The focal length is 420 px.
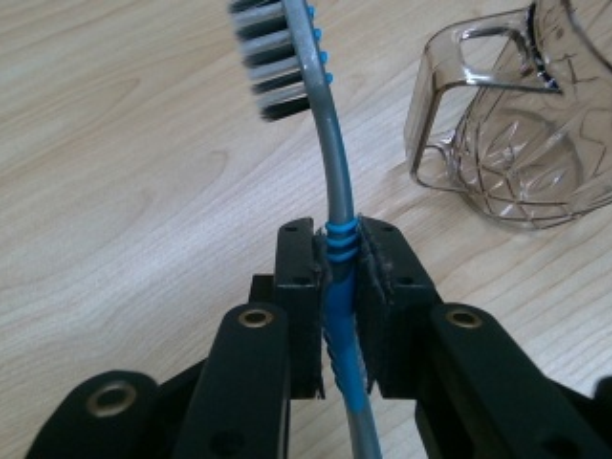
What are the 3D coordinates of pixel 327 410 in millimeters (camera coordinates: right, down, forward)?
(9, 75, 173)

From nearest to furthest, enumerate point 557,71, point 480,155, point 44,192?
point 557,71 → point 480,155 → point 44,192

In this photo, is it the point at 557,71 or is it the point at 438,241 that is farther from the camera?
the point at 438,241

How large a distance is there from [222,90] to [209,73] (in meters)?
0.01

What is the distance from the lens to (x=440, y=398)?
0.222ft

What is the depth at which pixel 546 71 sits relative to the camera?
12.4cm

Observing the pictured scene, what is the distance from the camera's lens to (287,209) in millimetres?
199

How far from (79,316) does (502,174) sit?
0.19 metres

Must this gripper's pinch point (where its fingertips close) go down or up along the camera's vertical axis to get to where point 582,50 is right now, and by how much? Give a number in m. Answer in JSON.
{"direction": "up", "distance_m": 0.054}

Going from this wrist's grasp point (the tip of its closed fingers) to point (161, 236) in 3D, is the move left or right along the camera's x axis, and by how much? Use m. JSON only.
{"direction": "left", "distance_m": 0.075}

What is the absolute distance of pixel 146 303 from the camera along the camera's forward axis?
182 mm

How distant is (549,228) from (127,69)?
230 mm

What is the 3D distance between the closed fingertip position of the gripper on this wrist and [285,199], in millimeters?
91

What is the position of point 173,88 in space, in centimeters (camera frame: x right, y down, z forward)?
(-7.0, -7.4, 21.6)

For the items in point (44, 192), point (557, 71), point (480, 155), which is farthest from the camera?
point (44, 192)

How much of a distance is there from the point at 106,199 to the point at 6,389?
0.09m

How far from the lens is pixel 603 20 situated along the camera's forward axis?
16.4cm

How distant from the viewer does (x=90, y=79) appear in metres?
0.21

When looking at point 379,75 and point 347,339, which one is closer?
point 347,339

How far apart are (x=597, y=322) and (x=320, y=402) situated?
5.12 inches

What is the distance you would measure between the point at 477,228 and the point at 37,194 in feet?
0.70

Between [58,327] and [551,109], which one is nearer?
[551,109]

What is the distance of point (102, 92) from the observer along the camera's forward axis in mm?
213

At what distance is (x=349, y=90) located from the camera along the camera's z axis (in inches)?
8.67

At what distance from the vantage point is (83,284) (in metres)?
0.18

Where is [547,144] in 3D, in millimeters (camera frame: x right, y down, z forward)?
(82, -29, 143)

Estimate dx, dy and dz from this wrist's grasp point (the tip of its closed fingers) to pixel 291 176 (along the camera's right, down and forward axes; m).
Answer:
(-0.014, -0.032, 0.091)
